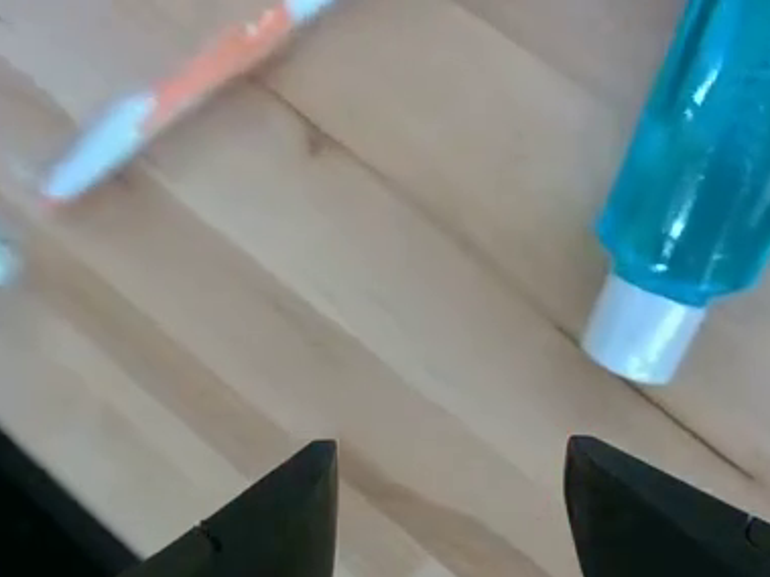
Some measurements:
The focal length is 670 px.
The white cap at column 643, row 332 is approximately 21 millimetres in width.
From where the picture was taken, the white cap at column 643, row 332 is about 146 millimetres away.
